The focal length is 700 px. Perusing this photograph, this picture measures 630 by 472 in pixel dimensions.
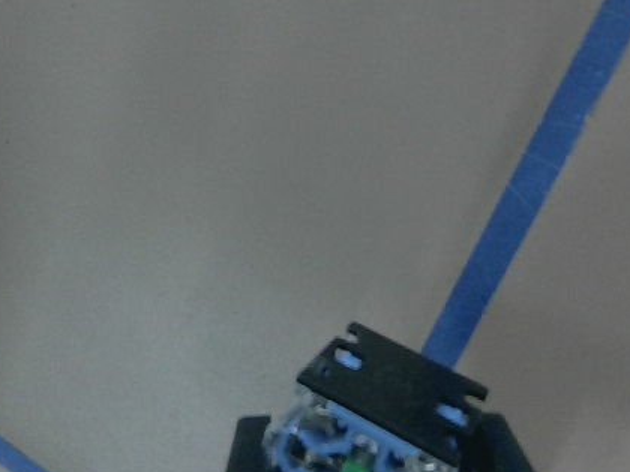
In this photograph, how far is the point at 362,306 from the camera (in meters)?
0.196

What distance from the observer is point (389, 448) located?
0.369 ft

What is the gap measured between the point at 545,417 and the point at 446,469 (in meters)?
0.079

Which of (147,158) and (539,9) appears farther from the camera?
(147,158)

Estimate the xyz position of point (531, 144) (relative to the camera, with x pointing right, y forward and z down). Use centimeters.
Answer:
(5.4, 17.3, -2.3)

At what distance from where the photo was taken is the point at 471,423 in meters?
0.121

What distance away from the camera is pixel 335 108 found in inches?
7.49

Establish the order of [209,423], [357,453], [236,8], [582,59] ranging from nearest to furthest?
[357,453], [582,59], [236,8], [209,423]

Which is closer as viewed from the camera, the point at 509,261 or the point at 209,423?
the point at 509,261

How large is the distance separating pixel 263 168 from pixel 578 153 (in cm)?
8.5

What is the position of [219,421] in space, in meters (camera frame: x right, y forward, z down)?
(-0.030, 0.219, 0.058)

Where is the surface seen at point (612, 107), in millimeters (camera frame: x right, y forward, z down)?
(71, 165, -31)

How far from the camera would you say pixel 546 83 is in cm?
16.9

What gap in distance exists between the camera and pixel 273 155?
199mm

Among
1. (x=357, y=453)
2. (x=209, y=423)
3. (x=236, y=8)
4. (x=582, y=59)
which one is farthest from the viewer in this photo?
(x=209, y=423)

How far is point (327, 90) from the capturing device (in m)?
0.190

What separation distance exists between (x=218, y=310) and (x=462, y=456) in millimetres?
99

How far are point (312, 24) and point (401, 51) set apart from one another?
0.026m

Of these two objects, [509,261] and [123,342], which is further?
[123,342]

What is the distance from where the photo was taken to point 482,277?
0.598ft

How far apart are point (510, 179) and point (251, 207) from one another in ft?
0.243

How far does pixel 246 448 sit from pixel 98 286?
4.39 inches

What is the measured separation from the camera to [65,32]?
21.9cm
